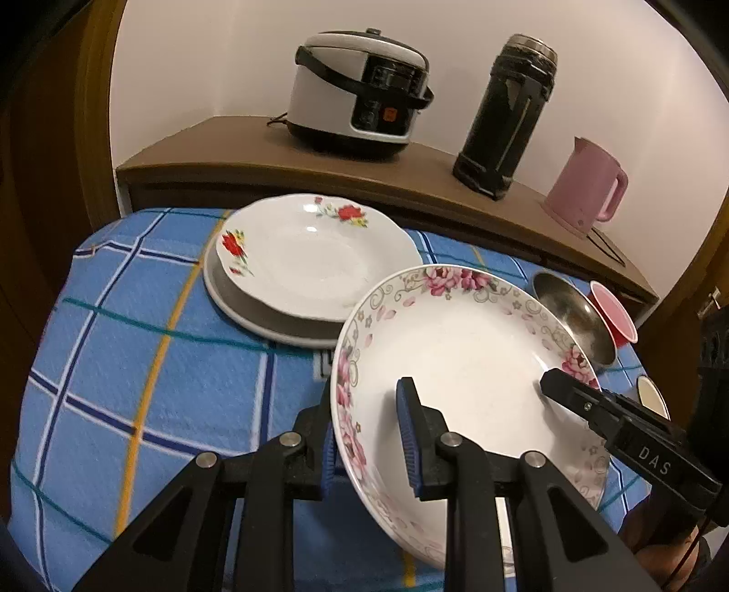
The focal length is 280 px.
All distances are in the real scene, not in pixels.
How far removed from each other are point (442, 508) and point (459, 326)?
4.23 inches

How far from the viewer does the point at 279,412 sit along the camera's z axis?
0.154 metres

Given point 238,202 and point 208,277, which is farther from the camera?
point 238,202

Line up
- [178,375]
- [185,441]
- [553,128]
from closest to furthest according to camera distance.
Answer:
[185,441], [178,375], [553,128]

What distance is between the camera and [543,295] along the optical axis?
0.255 meters

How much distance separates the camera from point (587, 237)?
56.0 cm

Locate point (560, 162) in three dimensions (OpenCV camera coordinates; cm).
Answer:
(62.3, -48.5, 64.4)

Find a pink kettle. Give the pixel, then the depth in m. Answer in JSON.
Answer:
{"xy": [587, 186], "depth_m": 0.435}

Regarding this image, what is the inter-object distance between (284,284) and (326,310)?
55 millimetres

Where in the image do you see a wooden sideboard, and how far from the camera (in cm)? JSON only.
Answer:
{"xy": [255, 155], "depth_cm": 31.0}

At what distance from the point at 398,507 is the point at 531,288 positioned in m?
0.216

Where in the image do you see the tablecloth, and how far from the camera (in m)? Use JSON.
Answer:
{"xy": [136, 346], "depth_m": 0.147}

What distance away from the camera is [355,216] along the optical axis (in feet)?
0.923

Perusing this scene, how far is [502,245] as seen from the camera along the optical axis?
1.333 ft

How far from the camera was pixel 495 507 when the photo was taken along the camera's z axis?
4.9cm

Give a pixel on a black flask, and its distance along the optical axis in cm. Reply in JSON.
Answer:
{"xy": [505, 118], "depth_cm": 32.6}

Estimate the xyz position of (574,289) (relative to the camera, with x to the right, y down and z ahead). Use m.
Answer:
(0.237, -0.027, 0.256)

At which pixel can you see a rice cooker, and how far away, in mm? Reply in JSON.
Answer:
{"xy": [360, 91], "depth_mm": 280}

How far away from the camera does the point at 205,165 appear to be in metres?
0.271

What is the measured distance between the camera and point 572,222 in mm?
491

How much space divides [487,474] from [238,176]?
1.202 ft

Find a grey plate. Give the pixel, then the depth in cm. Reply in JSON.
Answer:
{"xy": [255, 314], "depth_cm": 18.4}

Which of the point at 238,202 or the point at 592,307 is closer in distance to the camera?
the point at 592,307
